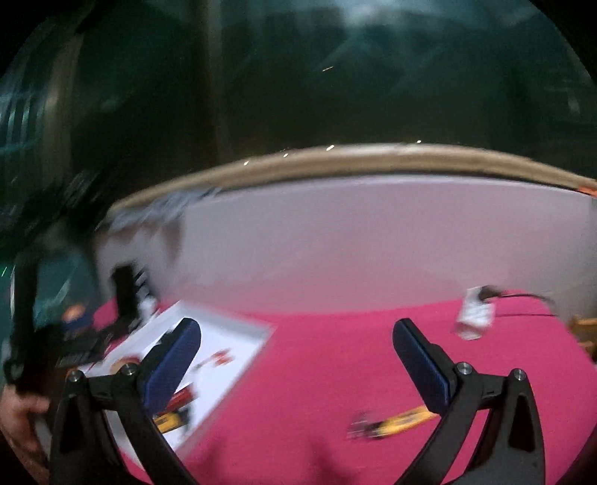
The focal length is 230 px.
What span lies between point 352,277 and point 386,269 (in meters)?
0.07

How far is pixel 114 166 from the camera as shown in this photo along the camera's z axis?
1.811 feet

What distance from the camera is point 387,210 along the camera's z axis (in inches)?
14.56

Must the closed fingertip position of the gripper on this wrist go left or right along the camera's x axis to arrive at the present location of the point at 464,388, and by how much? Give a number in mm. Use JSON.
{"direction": "right", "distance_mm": 56}

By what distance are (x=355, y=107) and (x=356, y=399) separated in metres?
0.61

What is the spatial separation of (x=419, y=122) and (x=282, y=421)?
2.278 feet

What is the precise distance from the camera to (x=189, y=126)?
0.48 meters

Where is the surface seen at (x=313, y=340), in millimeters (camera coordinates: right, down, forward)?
(32, 155, 380)

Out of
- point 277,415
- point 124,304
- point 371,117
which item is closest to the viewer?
point 277,415

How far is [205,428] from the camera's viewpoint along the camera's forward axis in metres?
0.20

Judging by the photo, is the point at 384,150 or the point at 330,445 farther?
the point at 384,150

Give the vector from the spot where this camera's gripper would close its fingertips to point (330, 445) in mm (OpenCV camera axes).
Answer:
(40, 188, 63)

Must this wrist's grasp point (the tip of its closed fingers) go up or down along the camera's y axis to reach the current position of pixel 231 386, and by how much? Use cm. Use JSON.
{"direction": "down", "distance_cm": 14.2}

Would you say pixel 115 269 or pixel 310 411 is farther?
pixel 115 269

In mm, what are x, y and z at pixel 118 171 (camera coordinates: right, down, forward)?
(-583, -265, 553)

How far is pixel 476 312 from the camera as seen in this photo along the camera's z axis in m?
0.30

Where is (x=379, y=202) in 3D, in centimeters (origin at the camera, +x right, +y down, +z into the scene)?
(14.3, -8.4, 36.7)

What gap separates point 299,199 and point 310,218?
0.125ft

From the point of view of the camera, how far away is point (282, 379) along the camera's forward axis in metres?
0.30

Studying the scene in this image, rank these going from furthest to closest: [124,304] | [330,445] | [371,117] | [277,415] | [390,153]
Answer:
[371,117] → [124,304] → [390,153] → [277,415] → [330,445]

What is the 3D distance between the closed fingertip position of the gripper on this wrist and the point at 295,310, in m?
0.35

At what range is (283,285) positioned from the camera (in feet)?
1.48

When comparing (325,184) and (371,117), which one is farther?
(371,117)

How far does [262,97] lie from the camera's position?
1.646 ft

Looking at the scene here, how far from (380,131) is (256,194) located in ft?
1.19

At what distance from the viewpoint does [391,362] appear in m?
0.30

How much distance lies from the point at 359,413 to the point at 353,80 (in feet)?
2.28
